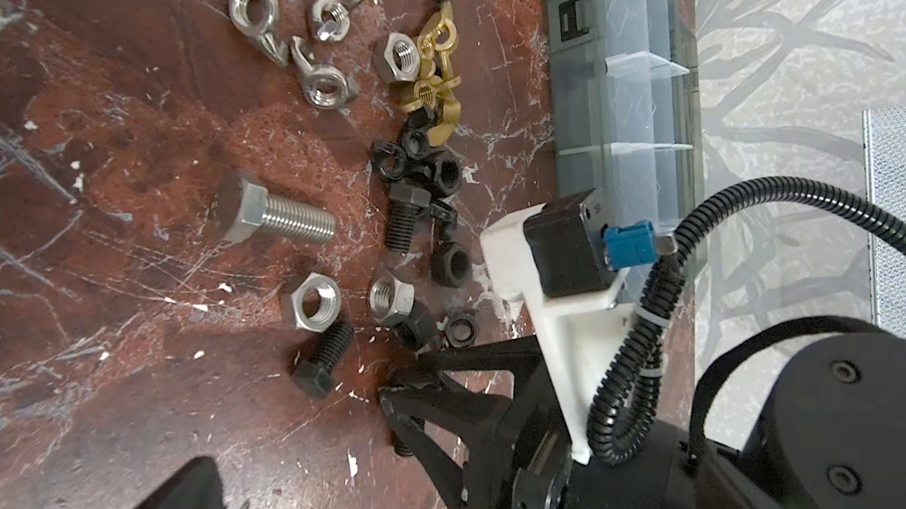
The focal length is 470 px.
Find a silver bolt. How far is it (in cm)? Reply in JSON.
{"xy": [250, 211], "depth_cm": 17.8}
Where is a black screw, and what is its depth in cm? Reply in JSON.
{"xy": [842, 476], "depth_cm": 11.0}
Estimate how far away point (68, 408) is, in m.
0.155
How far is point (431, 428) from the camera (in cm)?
26.6
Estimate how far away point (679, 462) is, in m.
0.180
